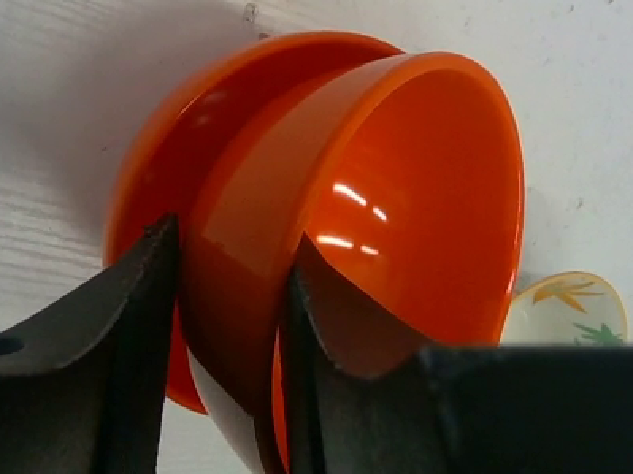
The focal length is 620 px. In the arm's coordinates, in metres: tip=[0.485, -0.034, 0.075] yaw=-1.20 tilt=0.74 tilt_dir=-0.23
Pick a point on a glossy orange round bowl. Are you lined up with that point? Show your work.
Glossy orange round bowl: pixel (392, 164)
Where the gripper would land if lowered vertically: (141, 186)
Gap right in the picture ~ 0.063 m
Gap up in the picture ~ 0.011 m
Picture right, in the arm's axes = (cos(yaw), sin(yaw)) = (cos(-1.20), sin(-1.20)) = (0.362, -0.932)
Picture up, in the arm's axes = (-sin(yaw), cos(yaw)) = (0.932, 0.362)
Move = gap right * picture right + gap up * picture up = 0.063 * (0.362, -0.932) + 0.011 * (0.932, 0.362) = (0.033, -0.055) m
Goal = tip + move = (0.485, -0.034) + (0.033, -0.055) = (0.518, -0.089) m
Distance to move = sqrt(0.033**2 + (-0.055)**2) = 0.064 m
Lined up (within 0.02 m)? 0.064 >= 0.02, so no
